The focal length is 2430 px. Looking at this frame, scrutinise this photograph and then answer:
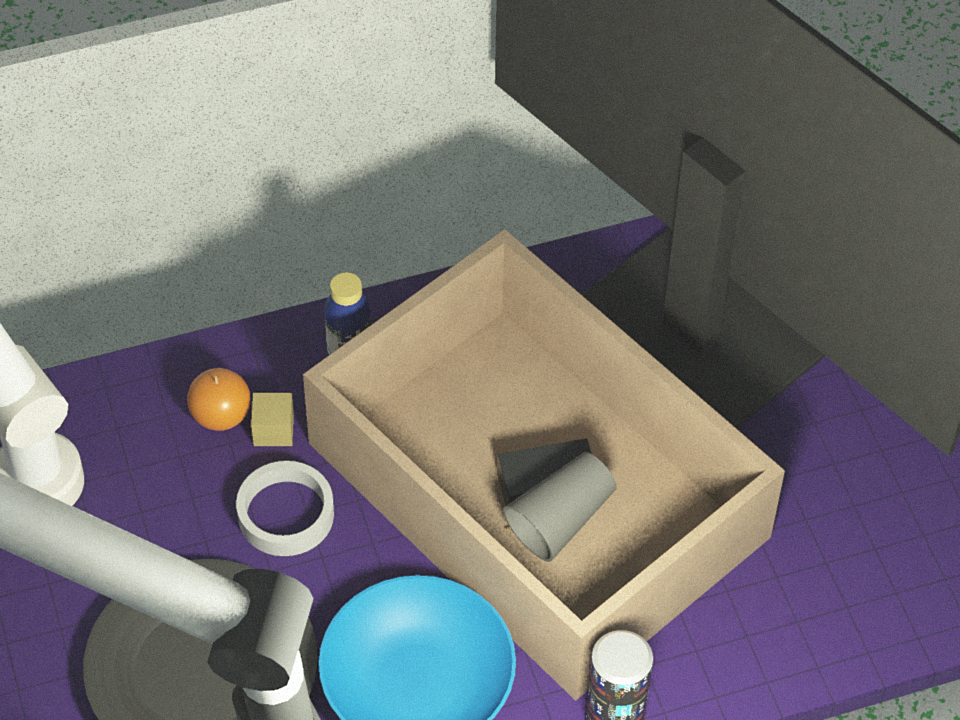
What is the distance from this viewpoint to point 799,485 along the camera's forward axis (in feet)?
7.801

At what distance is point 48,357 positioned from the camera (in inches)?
107.51

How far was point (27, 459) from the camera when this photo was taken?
228.7cm

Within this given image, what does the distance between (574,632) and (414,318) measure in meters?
0.383

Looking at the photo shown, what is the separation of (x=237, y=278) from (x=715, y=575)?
71.6 centimetres

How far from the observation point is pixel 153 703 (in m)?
2.231

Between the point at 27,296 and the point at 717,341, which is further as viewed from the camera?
the point at 27,296

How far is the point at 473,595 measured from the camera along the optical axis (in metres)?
2.256

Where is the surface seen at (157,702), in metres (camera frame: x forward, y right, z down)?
(2.232, -0.296, 0.314)

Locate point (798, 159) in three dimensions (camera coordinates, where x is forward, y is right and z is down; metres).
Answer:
(2.165, 0.283, -0.178)

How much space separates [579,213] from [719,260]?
51.8cm

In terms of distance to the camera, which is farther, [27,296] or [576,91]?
[27,296]

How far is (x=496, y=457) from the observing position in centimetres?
238.9

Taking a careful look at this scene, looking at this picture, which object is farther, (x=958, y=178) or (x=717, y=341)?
(x=717, y=341)

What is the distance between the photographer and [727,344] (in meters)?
2.461

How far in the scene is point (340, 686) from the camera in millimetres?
2224

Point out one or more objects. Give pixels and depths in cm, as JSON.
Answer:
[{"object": "cup", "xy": [560, 505], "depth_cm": 226.3}]

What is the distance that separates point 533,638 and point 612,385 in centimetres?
29.1
